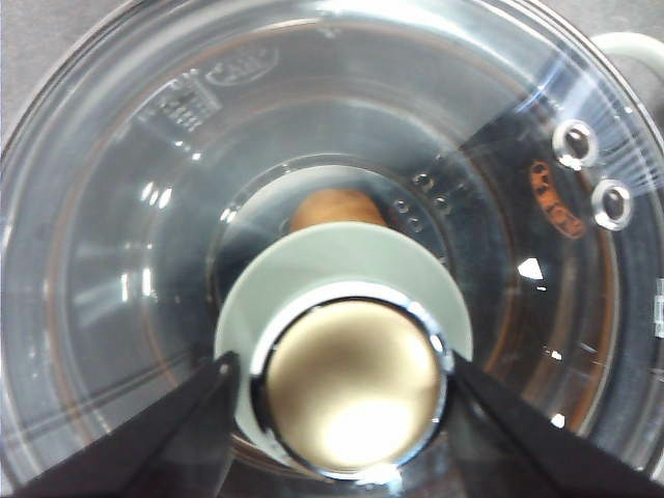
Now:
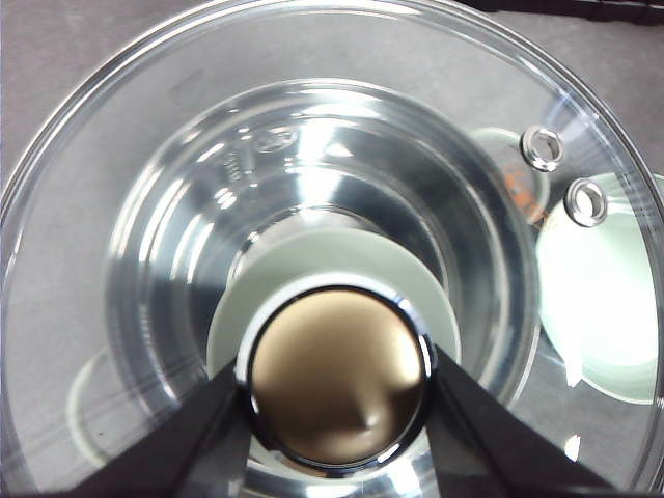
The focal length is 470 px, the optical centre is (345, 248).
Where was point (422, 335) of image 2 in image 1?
moved
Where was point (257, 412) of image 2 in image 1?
on the gripper
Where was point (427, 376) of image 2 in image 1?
on the gripper
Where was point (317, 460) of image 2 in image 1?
moved
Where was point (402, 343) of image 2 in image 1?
moved
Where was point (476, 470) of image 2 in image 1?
on the gripper
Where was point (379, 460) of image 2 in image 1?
moved
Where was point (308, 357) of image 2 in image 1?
moved
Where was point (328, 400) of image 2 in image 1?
moved
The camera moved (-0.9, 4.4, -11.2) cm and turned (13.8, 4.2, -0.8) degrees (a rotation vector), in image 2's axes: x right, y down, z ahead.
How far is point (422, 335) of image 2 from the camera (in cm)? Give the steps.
Match in image 1: it moved, so can't triangulate
Depth ≈ 10.6 cm
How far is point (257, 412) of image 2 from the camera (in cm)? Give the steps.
Match in image 1: it moves with the camera, so can't triangulate
Depth ≈ 10.3 cm
